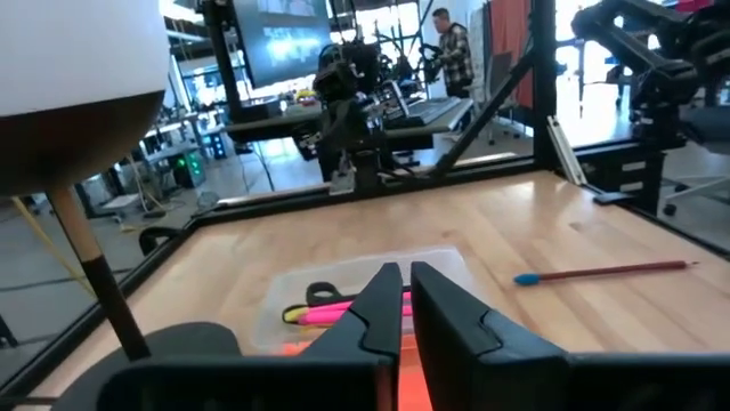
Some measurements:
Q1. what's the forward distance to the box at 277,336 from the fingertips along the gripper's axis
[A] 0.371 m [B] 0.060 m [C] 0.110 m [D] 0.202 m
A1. D

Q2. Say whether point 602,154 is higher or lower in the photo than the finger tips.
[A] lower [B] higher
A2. B

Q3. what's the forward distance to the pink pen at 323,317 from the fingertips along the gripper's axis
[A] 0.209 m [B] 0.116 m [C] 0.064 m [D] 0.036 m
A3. A

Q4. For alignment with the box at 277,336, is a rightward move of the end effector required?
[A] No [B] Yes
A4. A

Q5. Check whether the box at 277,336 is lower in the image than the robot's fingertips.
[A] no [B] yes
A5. B

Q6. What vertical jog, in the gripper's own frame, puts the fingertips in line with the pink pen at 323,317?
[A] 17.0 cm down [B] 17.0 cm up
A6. A

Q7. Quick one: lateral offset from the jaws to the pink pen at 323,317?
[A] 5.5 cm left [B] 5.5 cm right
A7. A

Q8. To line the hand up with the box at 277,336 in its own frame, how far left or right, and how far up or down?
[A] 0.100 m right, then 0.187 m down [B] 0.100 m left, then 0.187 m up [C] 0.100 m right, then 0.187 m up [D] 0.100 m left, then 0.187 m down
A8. D

